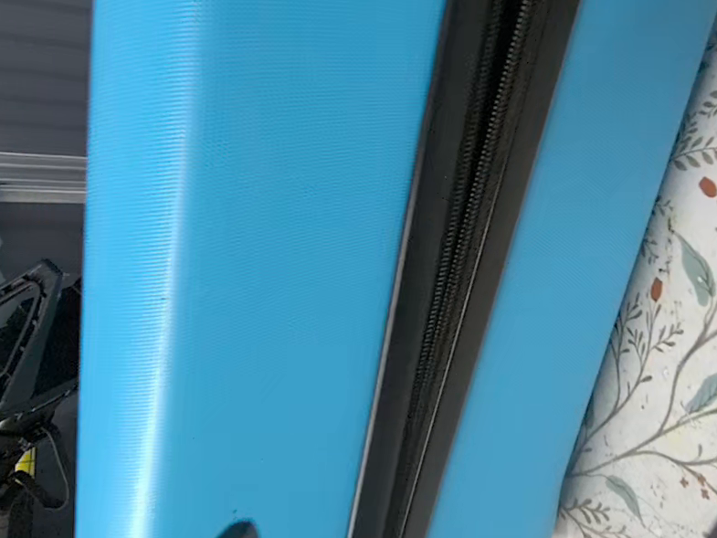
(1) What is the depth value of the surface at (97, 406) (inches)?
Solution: Roughly 8.3 inches.
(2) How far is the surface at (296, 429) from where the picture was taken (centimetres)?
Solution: Around 20.2 centimetres.
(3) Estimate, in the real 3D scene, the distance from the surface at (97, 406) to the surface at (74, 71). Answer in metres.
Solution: Estimated: 0.598 metres.
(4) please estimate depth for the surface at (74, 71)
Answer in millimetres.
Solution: Maybe 716 millimetres.
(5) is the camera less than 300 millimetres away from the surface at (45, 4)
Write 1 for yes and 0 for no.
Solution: 0
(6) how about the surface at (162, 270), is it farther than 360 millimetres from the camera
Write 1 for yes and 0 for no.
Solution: 0
